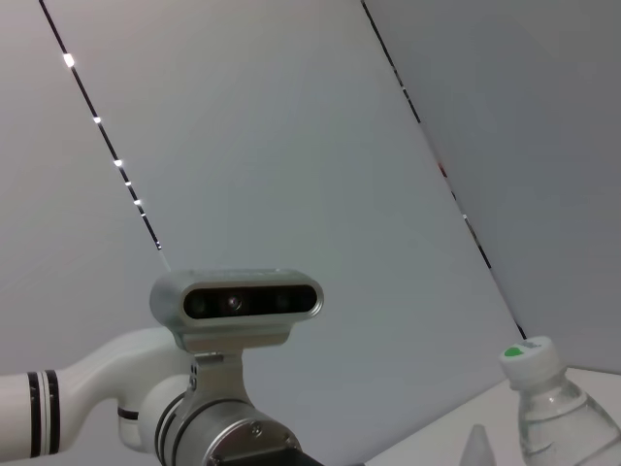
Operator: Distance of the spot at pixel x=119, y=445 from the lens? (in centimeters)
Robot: Close to 71.5 cm.
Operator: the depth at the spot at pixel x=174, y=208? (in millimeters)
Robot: Roughly 752 mm from the viewpoint.
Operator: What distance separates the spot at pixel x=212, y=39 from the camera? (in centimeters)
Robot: The spot at pixel x=212, y=39 sits about 77.6 cm away.
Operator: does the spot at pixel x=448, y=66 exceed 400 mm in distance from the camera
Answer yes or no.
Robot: yes
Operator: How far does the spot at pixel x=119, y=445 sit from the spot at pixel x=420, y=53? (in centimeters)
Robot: Just about 61.5 cm.
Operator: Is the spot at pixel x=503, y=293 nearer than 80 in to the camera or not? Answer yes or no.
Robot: yes
